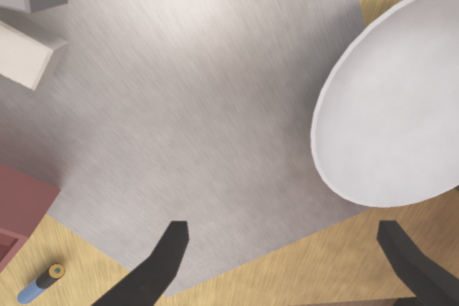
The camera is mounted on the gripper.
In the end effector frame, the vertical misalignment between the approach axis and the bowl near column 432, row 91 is 58 millimetres up.
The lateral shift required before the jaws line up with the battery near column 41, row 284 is 211 millimetres to the left.
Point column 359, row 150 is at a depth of 233 millimetres.
